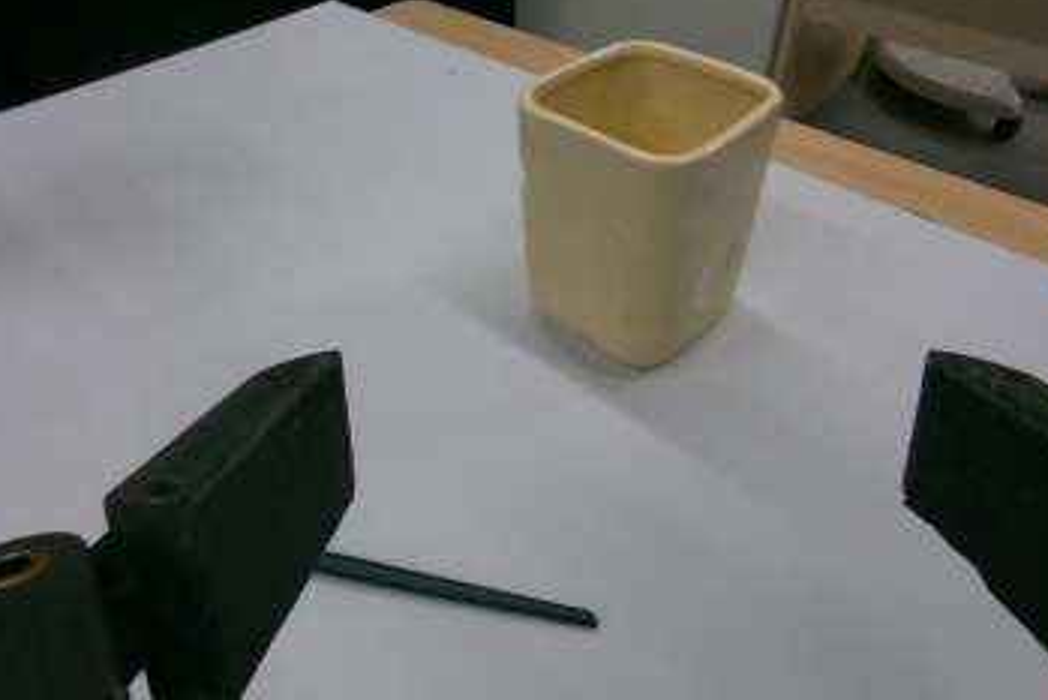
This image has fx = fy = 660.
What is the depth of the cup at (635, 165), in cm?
27.5
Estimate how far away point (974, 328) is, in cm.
30.9
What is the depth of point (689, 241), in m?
0.237
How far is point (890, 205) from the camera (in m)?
0.381
